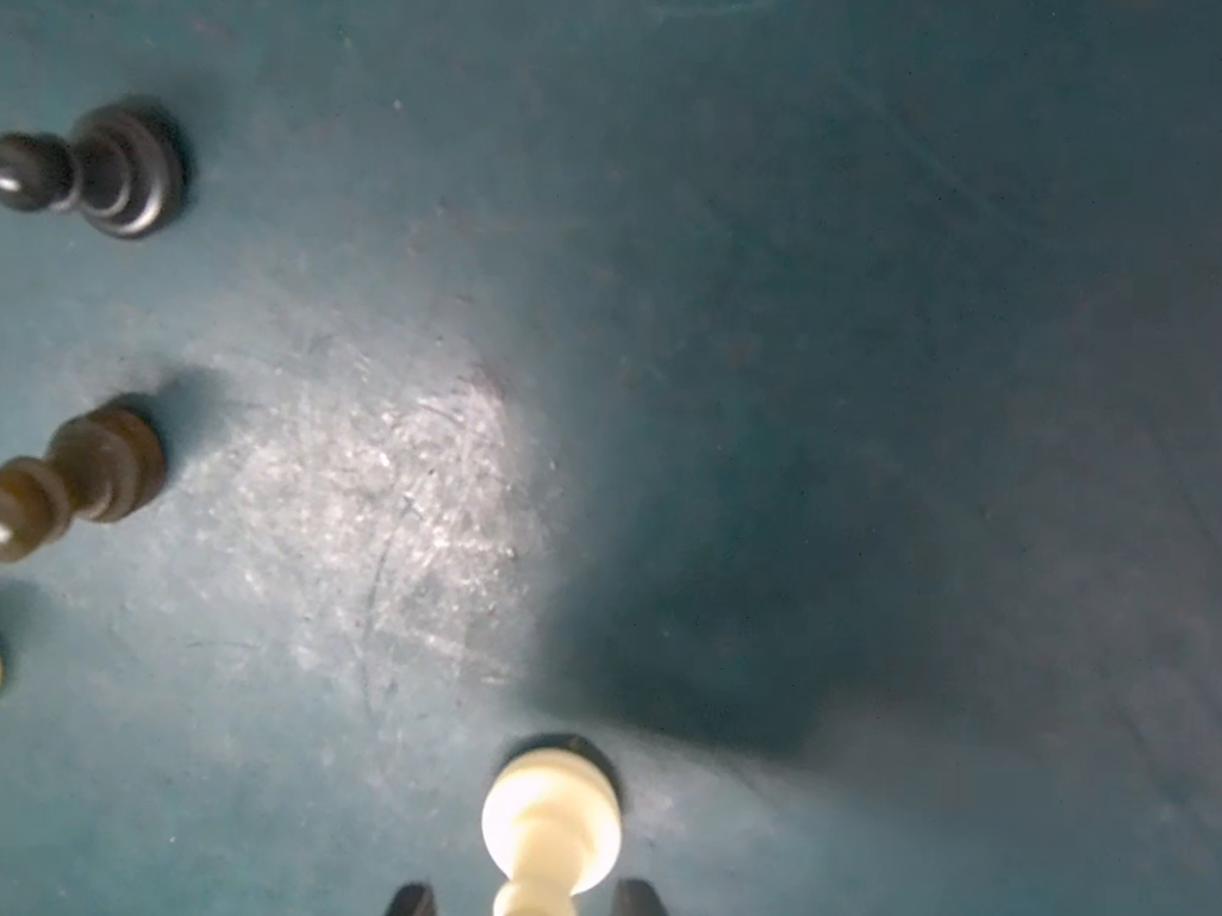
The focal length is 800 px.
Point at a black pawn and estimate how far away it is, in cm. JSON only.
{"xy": [107, 174], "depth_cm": 10.3}
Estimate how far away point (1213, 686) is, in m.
0.105
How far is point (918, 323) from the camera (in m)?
0.100
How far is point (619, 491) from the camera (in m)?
0.113
